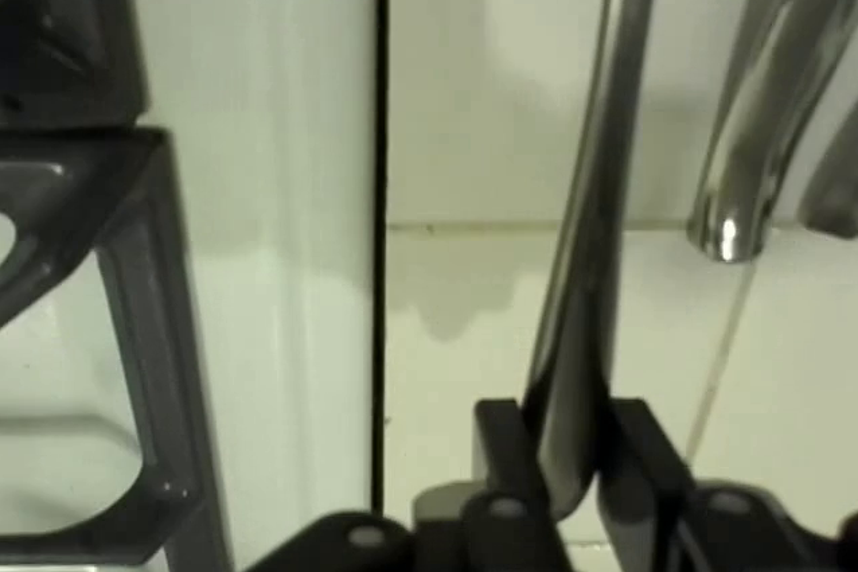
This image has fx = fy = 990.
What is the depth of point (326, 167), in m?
0.207
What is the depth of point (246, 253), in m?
0.225
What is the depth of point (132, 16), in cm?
18.7
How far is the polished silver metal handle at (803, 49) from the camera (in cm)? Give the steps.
Physical size ≈ 2.1 cm
Opposite edges: (741, 24), (837, 64)
Size in the image = √((837 - 741)² + (64 - 24)²) = 104 px
Distance = focal length · physical size / size in the image = 990 · 2.1 / 104 = 20.0 cm
